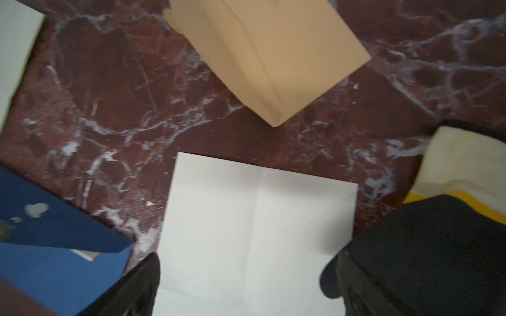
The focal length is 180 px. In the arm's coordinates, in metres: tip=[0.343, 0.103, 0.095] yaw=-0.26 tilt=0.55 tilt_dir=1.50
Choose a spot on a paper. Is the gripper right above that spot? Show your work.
Paper: pixel (257, 225)
Where the gripper would land: (258, 220)
Offset right in the picture ≈ -0.001 m
Offset up in the picture ≈ -0.005 m
Picture right, in the arm's axes = (cos(yaw), sin(yaw)) = (cos(-0.26), sin(-0.26)) = (0.966, -0.257)
Picture up, in the arm's axes = (-sin(yaw), cos(yaw)) = (0.257, 0.966)
Move = offset right · picture right + offset up · picture up = -0.001 · (0.966, -0.257) + (-0.005) · (0.257, 0.966) = (-0.002, -0.005) m
New position = tip + move = (0.343, 0.103) + (-0.002, -0.005) = (0.341, 0.098) m
Distance to move = √((-0.002)² + (-0.005)²) = 0.005 m
Lined up (within 0.02 m)? 0.005 < 0.02, so yes
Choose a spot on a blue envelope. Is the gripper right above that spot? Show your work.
Blue envelope: pixel (44, 227)
Where the gripper would land: (258, 220)
Offset right in the picture ≈ -0.215 m
Offset up in the picture ≈ -0.010 m
Picture right, in the arm's axes = (cos(yaw), sin(yaw)) = (cos(-0.26), sin(-0.26)) = (0.966, -0.257)
Picture up, in the arm's axes = (-sin(yaw), cos(yaw)) = (0.257, 0.966)
Move = offset right · picture right + offset up · picture up = -0.215 · (0.966, -0.257) + (-0.010) · (0.257, 0.966) = (-0.210, 0.046) m
New position = tip + move = (0.343, 0.103) + (-0.210, 0.046) = (0.133, 0.149) m
Distance to move = √((-0.210)² + 0.046²) = 0.215 m
Lined up (within 0.02 m)? 0.215 ≥ 0.02, so no
